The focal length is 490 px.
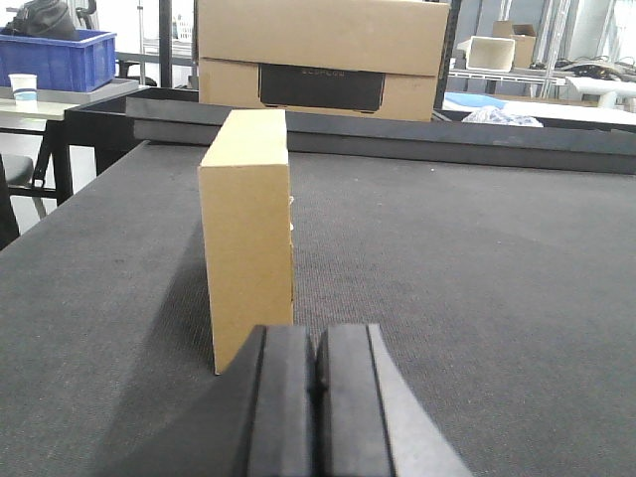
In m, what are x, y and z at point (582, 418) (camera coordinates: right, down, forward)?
(0.184, 0.135, 0.337)

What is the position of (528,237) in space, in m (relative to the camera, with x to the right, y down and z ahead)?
(0.287, 0.023, 0.654)

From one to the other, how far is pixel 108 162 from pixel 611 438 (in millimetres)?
1353

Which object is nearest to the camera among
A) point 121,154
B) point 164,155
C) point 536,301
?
point 536,301

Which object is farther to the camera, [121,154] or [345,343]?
[121,154]

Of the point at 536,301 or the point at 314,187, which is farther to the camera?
the point at 314,187

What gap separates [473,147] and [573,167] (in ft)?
0.709

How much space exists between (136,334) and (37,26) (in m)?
1.473

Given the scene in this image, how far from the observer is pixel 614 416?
340 mm

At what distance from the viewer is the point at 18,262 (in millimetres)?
474

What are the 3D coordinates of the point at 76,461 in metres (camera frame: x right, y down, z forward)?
(-0.126, 0.130, 0.266)

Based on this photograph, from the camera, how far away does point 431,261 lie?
552 millimetres

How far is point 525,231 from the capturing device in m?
0.674

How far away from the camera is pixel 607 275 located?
56.0 cm

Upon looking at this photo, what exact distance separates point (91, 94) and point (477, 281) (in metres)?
1.362

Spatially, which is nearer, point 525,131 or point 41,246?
point 41,246

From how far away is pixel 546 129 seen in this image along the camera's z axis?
98.8 cm

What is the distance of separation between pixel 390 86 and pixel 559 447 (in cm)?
78.4

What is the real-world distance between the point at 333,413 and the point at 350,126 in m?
0.911

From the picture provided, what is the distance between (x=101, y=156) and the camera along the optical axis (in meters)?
1.383

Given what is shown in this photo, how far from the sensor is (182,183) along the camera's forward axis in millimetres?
743

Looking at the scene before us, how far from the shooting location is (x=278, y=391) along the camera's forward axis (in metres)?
0.088

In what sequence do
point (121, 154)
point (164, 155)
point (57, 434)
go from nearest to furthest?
point (57, 434) < point (164, 155) < point (121, 154)
